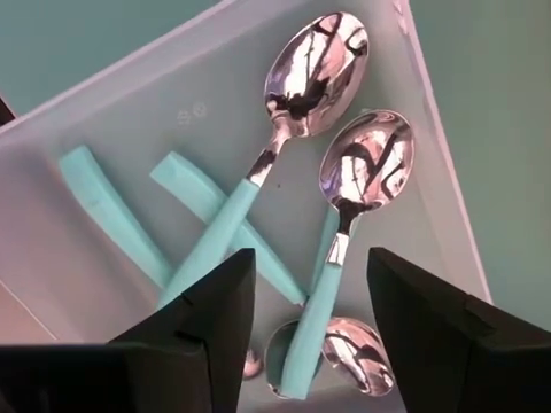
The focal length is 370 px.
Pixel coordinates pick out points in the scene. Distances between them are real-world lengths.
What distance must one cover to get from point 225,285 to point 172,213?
14.3 centimetres

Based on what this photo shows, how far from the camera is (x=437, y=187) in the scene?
0.619 feet

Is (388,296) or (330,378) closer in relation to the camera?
(388,296)

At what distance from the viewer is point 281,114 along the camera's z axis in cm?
16.6

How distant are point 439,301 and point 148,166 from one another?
16.9cm

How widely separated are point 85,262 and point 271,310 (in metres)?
0.115

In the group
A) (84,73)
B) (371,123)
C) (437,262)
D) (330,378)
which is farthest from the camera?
(330,378)

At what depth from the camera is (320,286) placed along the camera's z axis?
0.199m

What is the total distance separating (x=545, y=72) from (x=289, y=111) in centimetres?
11.4

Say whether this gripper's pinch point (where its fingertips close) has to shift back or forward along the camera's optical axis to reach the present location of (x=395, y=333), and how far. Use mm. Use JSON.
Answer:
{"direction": "back", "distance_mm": 22}

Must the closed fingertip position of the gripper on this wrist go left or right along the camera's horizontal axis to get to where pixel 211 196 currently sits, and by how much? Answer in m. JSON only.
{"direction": "left", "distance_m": 0.046}

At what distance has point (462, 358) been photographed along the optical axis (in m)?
0.062

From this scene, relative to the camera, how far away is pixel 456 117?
0.174 meters

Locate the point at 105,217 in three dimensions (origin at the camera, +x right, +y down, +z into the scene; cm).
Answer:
(-9.4, 0.6, 20.9)

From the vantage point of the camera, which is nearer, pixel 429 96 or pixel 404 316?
pixel 404 316

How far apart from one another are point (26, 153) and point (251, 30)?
0.450 ft

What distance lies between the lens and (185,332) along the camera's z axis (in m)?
0.061

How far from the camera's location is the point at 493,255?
0.671 feet

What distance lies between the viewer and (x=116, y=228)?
211mm

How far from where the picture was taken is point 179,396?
0.047m

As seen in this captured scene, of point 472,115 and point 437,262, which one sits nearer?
point 472,115

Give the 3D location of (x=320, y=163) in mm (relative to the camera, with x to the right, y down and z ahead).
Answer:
(23, -22, 188)

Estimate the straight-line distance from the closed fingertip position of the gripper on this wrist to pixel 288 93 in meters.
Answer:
0.084

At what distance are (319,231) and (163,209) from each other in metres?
0.089

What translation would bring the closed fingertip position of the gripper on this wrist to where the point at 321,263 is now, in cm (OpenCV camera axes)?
(1.2, 1.3, 9.5)

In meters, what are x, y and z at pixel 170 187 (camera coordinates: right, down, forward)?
(-0.055, -0.010, 0.198)

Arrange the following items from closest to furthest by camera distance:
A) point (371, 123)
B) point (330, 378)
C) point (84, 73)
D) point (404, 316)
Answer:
point (404, 316) < point (371, 123) < point (84, 73) < point (330, 378)
